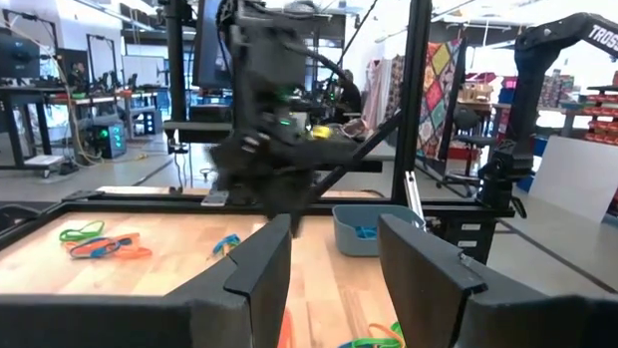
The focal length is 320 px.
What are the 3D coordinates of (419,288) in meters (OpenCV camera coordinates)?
(0.027, 0.028, 0.078)

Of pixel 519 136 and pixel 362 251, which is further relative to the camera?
pixel 519 136

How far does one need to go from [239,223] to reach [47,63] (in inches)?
186.97

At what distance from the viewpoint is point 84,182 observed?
3542mm

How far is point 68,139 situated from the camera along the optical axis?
4.29m

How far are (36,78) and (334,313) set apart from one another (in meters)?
4.93

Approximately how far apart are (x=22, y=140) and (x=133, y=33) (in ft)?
7.21

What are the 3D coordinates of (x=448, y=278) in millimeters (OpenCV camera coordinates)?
(28, 21, 65)

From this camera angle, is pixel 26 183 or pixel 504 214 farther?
pixel 26 183

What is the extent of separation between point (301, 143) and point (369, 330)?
0.771ft

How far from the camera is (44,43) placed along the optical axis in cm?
399.6

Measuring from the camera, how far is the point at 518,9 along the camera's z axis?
4.78 metres

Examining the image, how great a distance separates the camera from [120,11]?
4.82 m

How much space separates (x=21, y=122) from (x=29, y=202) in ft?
5.08

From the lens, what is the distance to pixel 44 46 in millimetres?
3777

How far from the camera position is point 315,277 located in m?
0.48

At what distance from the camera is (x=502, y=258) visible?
7.458 feet

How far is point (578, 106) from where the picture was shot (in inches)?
137.85

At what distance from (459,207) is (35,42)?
4976 millimetres

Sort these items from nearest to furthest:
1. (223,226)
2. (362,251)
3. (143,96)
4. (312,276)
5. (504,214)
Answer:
1. (312,276)
2. (362,251)
3. (223,226)
4. (504,214)
5. (143,96)

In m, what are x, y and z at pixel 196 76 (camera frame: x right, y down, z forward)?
(-0.325, -0.282, 0.934)

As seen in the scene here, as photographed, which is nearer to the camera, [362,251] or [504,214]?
[362,251]

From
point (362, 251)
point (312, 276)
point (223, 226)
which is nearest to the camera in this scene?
point (312, 276)
